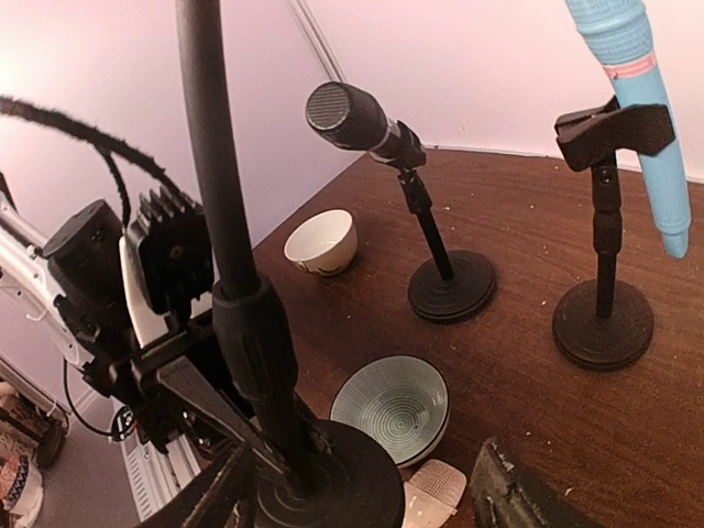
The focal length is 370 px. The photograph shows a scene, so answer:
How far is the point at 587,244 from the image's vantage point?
0.404m

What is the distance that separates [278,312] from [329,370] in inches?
13.78

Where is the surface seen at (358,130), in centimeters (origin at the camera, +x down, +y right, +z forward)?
(-8.5, 0.0, 23.3)

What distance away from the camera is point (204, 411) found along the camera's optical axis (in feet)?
0.475

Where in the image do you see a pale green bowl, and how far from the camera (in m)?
(393,408), 0.337 m

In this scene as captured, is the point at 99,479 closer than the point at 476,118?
Yes

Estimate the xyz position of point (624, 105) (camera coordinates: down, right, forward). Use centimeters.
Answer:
(-9.5, 16.2, 17.2)

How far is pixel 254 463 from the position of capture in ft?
0.295

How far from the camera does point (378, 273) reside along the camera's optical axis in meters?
0.541

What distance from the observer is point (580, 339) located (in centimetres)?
30.8

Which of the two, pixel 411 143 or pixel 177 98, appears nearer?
pixel 411 143

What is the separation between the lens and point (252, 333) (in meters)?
0.107

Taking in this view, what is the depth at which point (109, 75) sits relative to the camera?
1.803 ft

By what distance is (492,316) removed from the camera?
0.398 meters

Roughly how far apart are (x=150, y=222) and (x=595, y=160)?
25.0 centimetres

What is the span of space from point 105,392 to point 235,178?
559mm

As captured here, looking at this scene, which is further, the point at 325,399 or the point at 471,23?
the point at 471,23

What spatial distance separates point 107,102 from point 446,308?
70.4 centimetres
